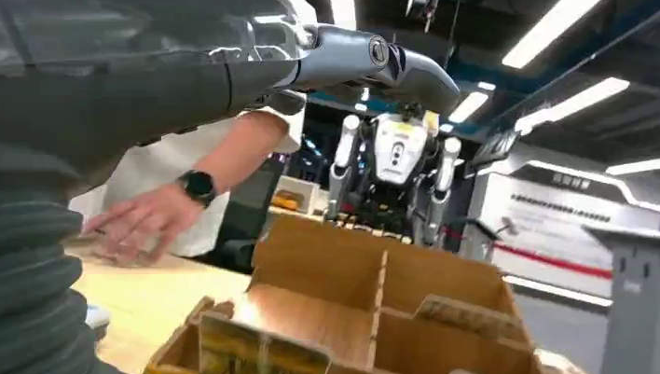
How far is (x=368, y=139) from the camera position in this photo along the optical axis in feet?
7.445

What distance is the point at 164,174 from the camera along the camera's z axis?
82.6 centimetres

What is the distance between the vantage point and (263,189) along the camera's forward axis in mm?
1573

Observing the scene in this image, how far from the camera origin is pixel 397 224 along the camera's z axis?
2239 millimetres

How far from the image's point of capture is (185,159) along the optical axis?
82.5 centimetres
